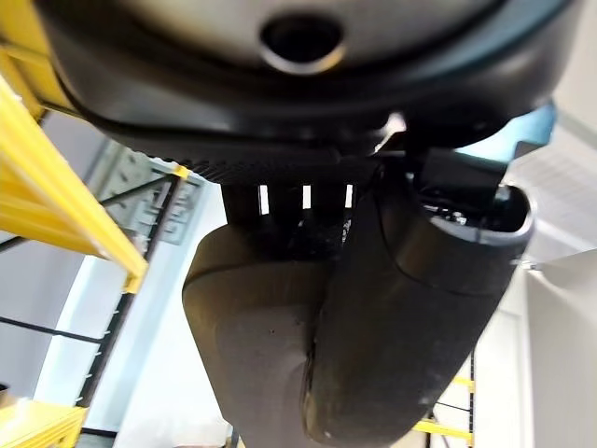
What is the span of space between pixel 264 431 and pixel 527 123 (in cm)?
18.2

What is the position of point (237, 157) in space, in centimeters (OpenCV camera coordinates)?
(-1.9, -1.9, 7.0)

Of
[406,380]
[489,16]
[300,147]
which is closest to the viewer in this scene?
[489,16]

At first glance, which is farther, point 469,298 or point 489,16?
point 469,298

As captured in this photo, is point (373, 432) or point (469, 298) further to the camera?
point (373, 432)

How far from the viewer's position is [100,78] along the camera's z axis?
0.178 ft

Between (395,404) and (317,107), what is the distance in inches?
3.86

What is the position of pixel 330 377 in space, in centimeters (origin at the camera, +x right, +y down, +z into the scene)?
(0.7, 5.0, 9.9)

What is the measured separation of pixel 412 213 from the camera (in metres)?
0.07

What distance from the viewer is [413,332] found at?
0.274ft

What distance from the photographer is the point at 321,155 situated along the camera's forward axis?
0.07 metres

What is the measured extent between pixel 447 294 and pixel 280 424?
131 millimetres

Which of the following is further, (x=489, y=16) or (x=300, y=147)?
(x=300, y=147)

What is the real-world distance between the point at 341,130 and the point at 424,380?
0.08 meters

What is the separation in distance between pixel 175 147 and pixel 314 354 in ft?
0.28

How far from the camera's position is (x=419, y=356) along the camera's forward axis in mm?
88

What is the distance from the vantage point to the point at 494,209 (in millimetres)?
69

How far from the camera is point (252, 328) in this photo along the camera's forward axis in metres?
0.11

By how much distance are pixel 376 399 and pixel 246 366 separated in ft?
0.19

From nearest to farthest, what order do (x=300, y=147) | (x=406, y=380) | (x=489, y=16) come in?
(x=489, y=16) → (x=300, y=147) → (x=406, y=380)

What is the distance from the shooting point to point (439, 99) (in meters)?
0.05

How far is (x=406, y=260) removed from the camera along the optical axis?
72 millimetres

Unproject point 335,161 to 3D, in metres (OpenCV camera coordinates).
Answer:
(0.006, -0.020, 0.077)
